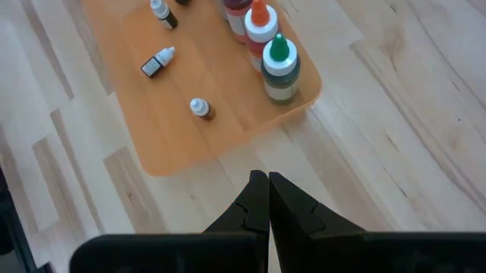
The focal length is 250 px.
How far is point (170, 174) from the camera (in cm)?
29.9
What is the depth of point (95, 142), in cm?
32.2
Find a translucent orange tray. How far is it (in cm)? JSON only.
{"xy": [208, 73], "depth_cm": 31.0}
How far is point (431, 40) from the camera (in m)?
0.271
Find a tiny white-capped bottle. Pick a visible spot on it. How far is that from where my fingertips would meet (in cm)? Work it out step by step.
Where the fingertips would meet: at (268, 180), depth ≈ 10.9 cm
Tiny white-capped bottle: at (157, 63), depth ≈ 30.2 cm
Forward = object depth - fingertip depth = 30.2 - 10.9 = 19.3 cm
Right of the fingertips ≈ -11.7 cm
Down from the fingertips ≈ -11.1 cm
Distance = sqrt(forward^2 + right^2 + down^2) = sqrt(19.3^2 + (-11.7)^2 + (-11.1)^2) = 25.2 cm
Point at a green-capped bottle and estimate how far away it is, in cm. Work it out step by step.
Pixel: (281, 64)
Opposite edges: (261, 68), (299, 68)
Apparent size = 299 - 261 = 38 px
Actual size ≈ 3.2 cm
Distance = focal length * actual size / apparent size = 250 * 3.2 / 38 = 21.1 cm
